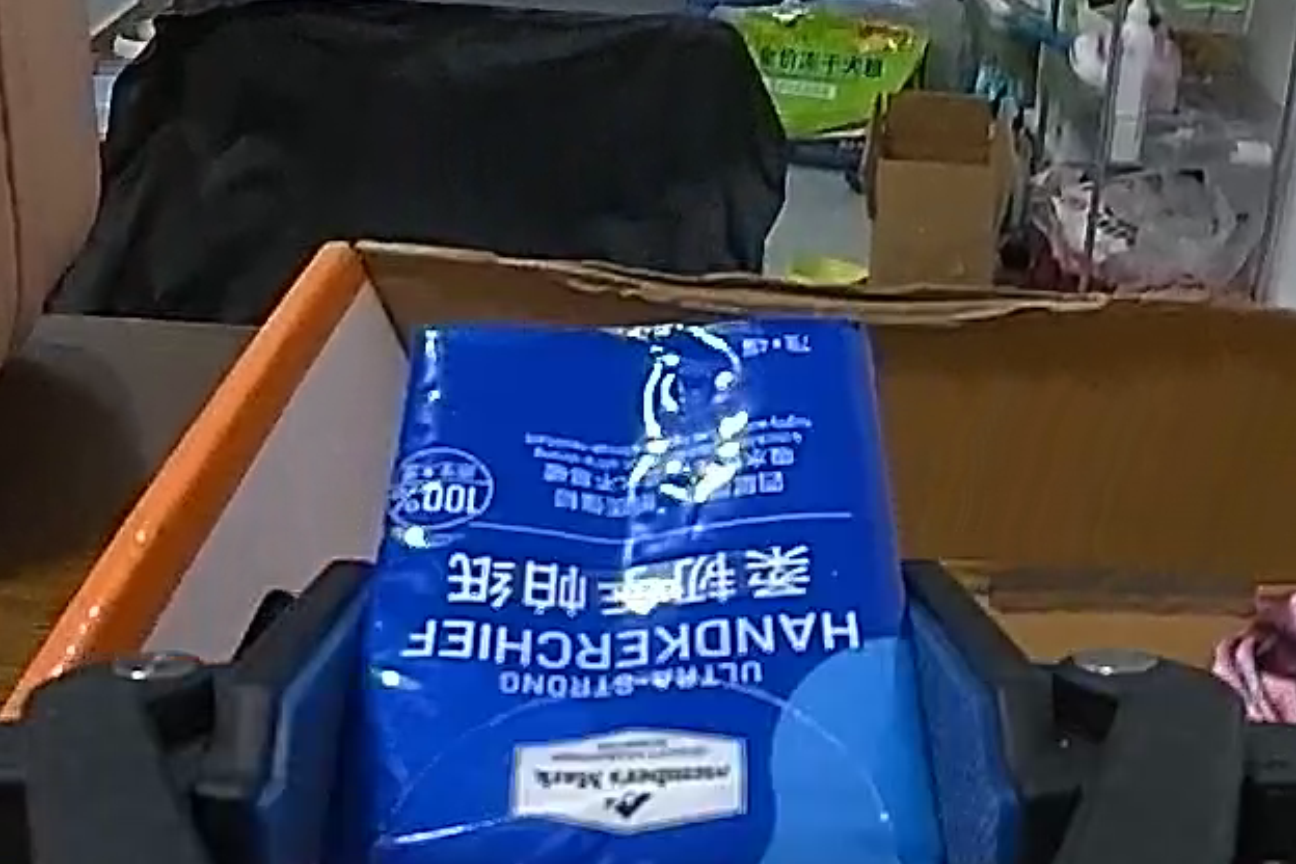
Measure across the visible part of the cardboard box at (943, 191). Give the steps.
Real size ≈ 19.1 cm
Endpoints: (867, 191), (1014, 191)
Size in pixels = 1014 - 867 = 147 px
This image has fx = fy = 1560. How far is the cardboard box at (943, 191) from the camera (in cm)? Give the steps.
Depth = focal length * real size / size in pixels = 1560 * 19.1 / 147 = 202.7 cm
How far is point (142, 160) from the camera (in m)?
1.098
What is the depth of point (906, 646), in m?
0.130
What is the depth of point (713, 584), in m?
0.136
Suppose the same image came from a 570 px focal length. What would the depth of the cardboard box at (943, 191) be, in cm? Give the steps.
Depth = focal length * real size / size in pixels = 570 * 19.1 / 147 = 74.1 cm
